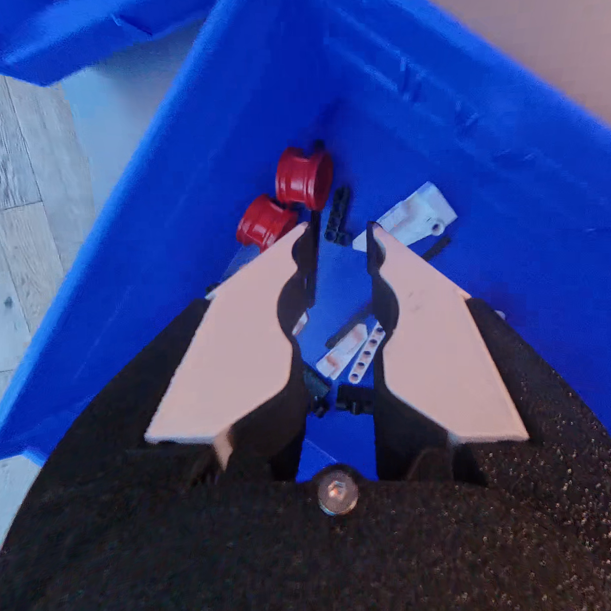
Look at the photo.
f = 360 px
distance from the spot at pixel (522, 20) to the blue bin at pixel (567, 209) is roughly 0.110 m
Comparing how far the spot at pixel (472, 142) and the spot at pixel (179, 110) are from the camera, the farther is the spot at pixel (472, 142).
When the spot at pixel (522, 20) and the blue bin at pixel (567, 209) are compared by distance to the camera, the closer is the blue bin at pixel (567, 209).
